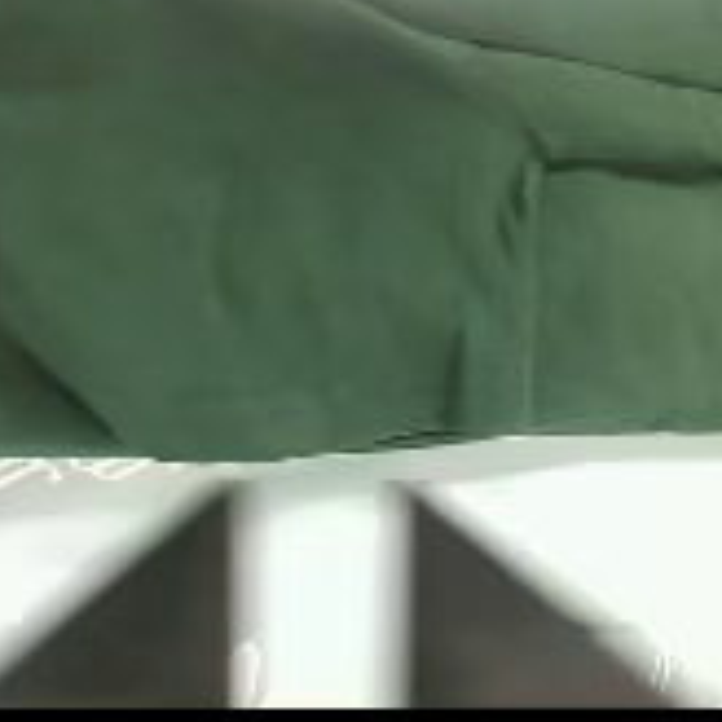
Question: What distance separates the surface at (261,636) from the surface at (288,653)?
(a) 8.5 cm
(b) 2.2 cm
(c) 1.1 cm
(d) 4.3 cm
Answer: (c)

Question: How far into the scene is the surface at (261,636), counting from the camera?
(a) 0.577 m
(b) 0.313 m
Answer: (b)

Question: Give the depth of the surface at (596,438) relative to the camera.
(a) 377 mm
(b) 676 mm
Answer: (a)

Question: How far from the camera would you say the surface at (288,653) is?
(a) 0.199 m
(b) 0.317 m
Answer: (b)

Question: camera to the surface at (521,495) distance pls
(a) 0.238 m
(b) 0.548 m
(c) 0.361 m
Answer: (c)

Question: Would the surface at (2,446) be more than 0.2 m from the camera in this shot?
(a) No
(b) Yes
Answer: (b)

